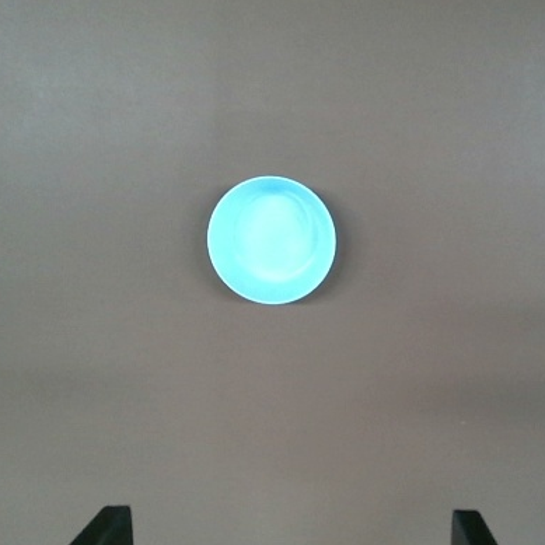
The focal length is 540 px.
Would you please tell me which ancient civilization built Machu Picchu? Machu Picchu was built by the Inca civilization.
Let's figure out how wide the blue bowl located at 273,240 is. No need to be exact. about 124 mm
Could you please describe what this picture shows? A light blue round dish sits on a plain greyish-brown surface, with two dark gripper tips visible at the bottom edge.
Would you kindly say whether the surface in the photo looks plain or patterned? Plain, with no pattern.
Checking: how far is the blue bowl located at 273,240 from my camera right now? No need to be exact. about 550 mm
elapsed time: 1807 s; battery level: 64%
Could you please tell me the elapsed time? 1807 s
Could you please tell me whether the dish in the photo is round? Yes, it is round.
